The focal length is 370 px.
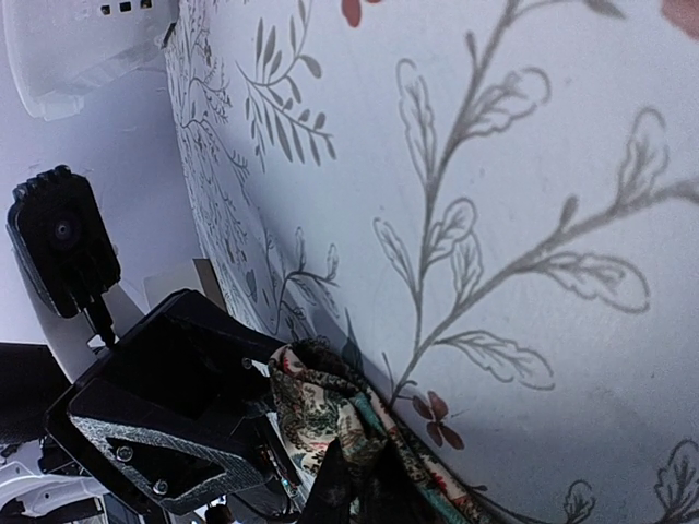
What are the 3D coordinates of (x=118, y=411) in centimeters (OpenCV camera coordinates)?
(-7.7, 5.0, 10.0)

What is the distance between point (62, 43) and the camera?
14.4 cm

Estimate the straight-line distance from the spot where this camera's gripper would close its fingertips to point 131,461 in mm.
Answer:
86

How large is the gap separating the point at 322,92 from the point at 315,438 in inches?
3.23

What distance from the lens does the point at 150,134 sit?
419 millimetres

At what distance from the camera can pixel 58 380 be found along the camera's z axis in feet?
0.52

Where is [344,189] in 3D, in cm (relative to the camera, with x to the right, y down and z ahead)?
(-0.1, -1.3, 7.1)

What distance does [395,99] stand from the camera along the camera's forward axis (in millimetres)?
49

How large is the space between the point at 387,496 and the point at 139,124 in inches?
19.39

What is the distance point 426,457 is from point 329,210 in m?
0.06

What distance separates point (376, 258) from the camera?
0.224ft

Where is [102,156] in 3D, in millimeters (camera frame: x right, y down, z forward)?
(-323, -133, 397)

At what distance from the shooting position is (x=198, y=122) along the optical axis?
21.3cm

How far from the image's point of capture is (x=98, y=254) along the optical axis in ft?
0.41

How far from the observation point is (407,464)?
0.231 feet

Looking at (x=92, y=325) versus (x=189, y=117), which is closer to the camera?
(x=92, y=325)

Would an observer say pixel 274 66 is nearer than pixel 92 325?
Yes

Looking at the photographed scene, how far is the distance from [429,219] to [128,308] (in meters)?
0.16

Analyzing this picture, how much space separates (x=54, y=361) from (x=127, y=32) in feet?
0.67

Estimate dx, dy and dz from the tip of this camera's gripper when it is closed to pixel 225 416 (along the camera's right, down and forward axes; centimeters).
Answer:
(-6.1, 2.2, 6.6)

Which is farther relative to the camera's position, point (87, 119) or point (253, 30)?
point (87, 119)

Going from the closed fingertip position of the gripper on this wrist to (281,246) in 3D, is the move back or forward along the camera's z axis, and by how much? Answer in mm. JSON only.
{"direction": "forward", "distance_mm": 27}

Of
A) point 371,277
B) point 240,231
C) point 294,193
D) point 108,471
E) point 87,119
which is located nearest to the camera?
point 371,277

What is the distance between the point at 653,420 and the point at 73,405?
154mm

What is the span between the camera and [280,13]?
0.07 metres

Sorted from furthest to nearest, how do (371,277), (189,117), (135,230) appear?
(135,230), (189,117), (371,277)

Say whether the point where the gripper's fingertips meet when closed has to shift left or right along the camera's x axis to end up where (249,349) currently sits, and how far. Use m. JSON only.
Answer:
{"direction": "left", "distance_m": 0.038}
